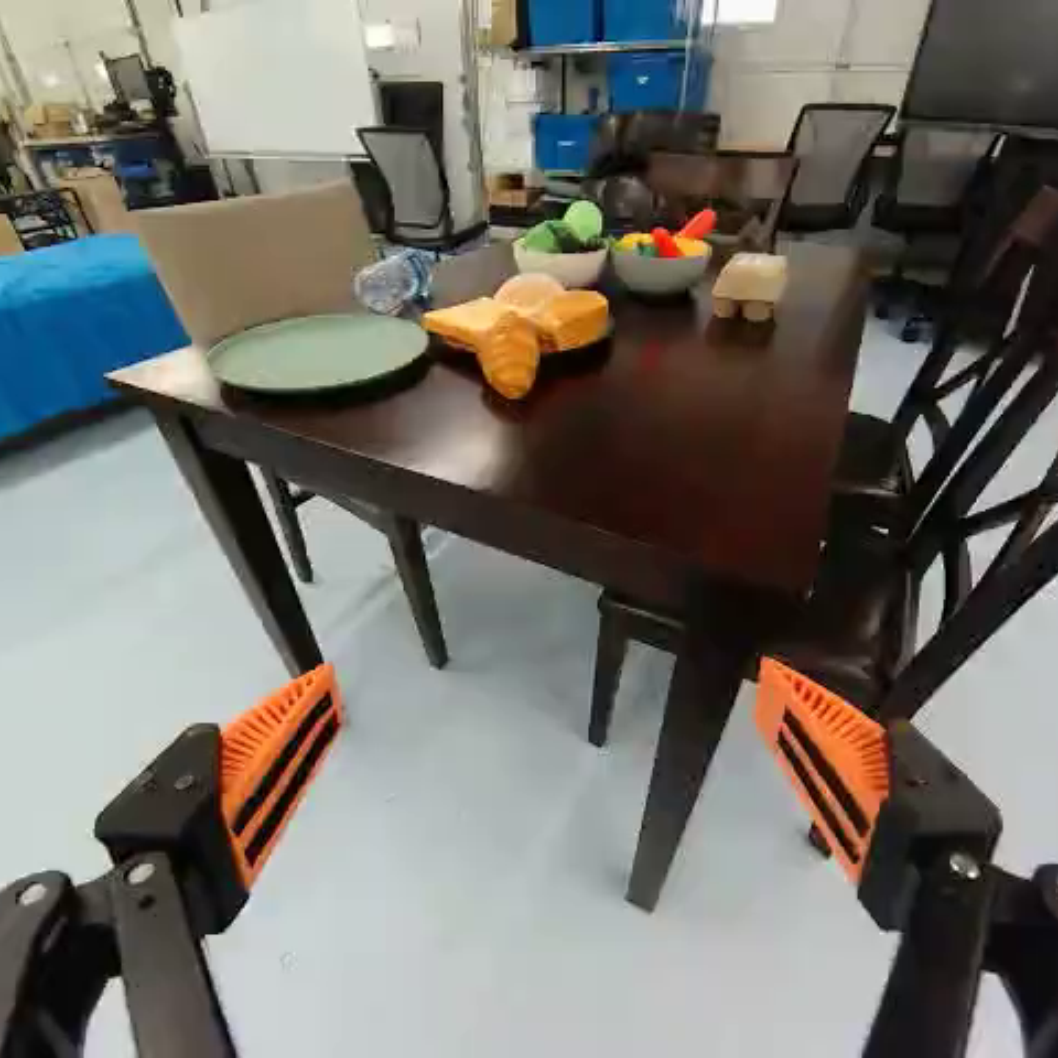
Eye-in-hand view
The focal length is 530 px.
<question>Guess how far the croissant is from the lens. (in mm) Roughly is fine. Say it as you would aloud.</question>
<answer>Five hundred thirty-nine millimetres</answer>
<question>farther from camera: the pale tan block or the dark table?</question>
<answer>The pale tan block</answer>
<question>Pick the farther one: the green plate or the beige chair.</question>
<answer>The beige chair</answer>
